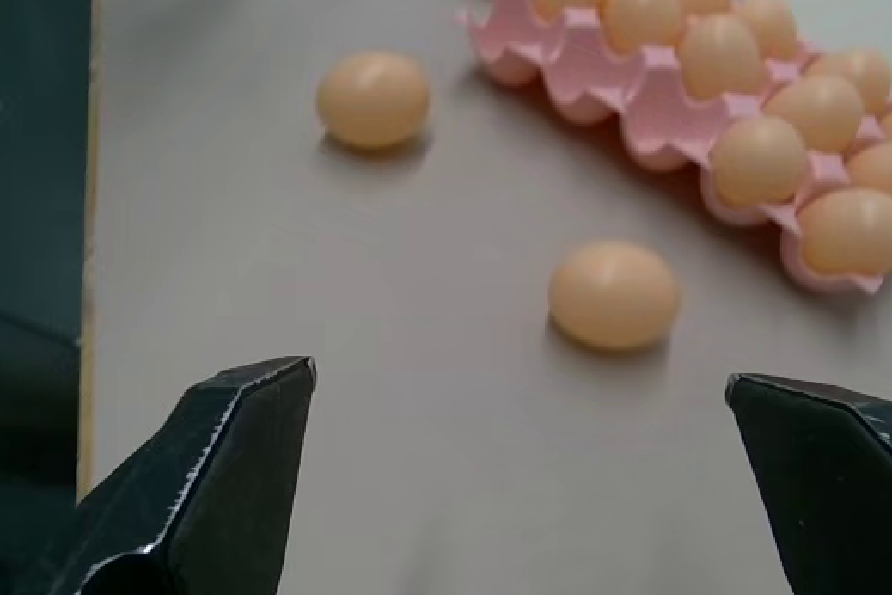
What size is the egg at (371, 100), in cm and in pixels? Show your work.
Physical size ~ 4.6 cm
Edges: (317, 100), (428, 100)
Size in the image = 428 - 317 = 111 px
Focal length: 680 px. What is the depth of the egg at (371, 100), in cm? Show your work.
Depth = focal length * physical size / size in the image = 680 * 4.6 / 111 = 28.2 cm
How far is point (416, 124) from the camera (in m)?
0.291
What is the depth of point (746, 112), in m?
0.296
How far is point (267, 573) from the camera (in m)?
0.077
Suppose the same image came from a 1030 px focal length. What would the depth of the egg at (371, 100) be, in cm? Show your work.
Depth = focal length * physical size / size in the image = 1030 * 4.6 / 111 = 42.7 cm
